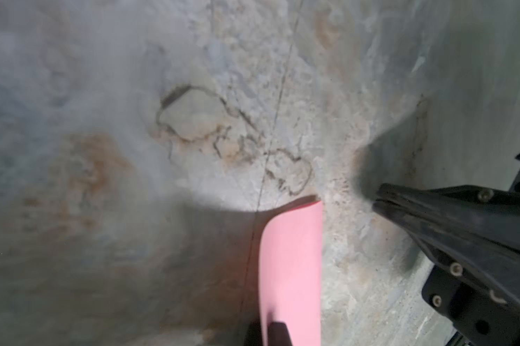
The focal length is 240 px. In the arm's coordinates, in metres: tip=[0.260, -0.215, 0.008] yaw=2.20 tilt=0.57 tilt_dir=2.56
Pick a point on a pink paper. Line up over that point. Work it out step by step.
Pink paper: at (290, 247)
Going straight down, the gripper lands at: (261, 326)
Gap right in the image ≈ 0.013 m
Gap up in the image ≈ 0.031 m
Image right, in the arm's axes = (cos(yaw), sin(yaw)) = (cos(2.20), sin(2.20)) = (-0.589, 0.808)
Image up, in the arm's axes = (-sin(yaw), cos(yaw)) = (-0.808, -0.589)
Move = gap right · image right + gap up · image up = 0.013 · (-0.589, 0.808) + 0.031 · (-0.808, -0.589) = (-0.033, -0.008) m
Target = tip + move = (0.260, -0.215) + (-0.033, -0.008) = (0.227, -0.223) m
Distance to move = √((-0.033)² + (-0.008)²) = 0.034 m
Lined up already (within 0.02 m)? 0.034 ≥ 0.02, so no
